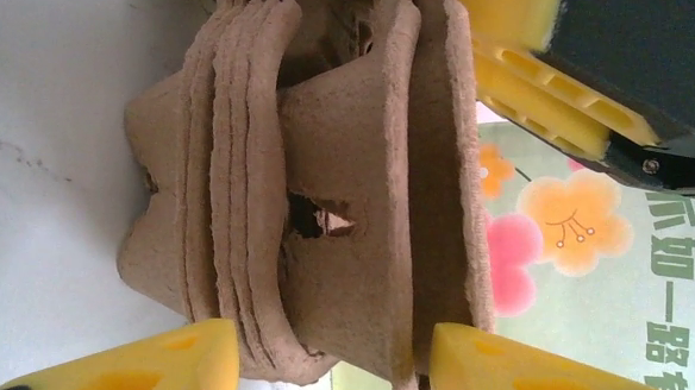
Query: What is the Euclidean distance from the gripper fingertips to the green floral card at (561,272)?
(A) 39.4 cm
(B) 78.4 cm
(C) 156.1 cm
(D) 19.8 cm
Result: (D)
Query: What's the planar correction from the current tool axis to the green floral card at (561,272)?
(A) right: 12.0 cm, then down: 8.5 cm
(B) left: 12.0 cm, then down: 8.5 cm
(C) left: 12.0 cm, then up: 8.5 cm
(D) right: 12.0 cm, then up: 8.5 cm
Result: (A)
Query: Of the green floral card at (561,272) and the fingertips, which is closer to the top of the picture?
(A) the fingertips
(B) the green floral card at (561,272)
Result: (B)
